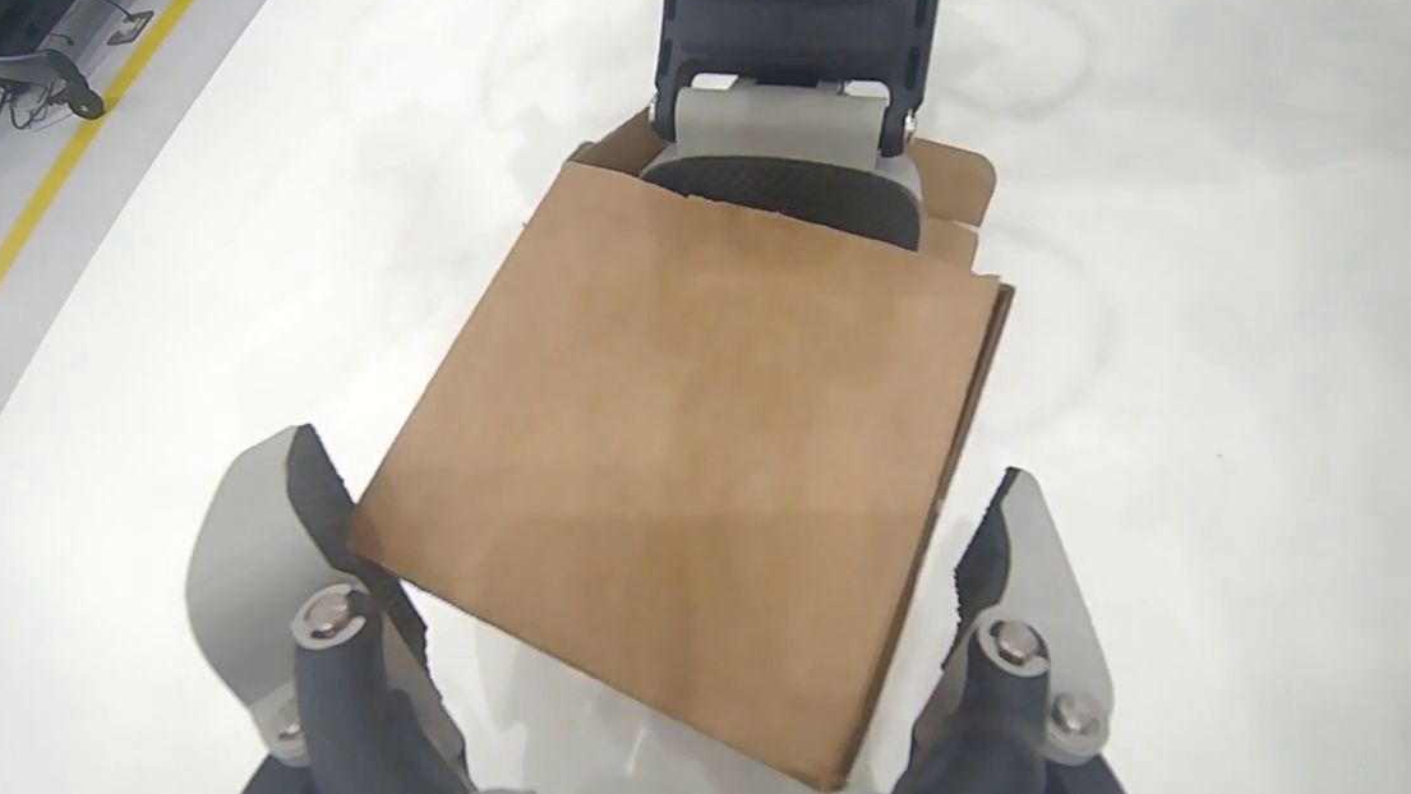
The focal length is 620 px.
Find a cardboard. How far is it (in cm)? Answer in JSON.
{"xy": [681, 449], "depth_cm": 9.9}
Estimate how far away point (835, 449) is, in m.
0.098
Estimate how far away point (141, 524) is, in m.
0.191
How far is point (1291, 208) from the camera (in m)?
0.181
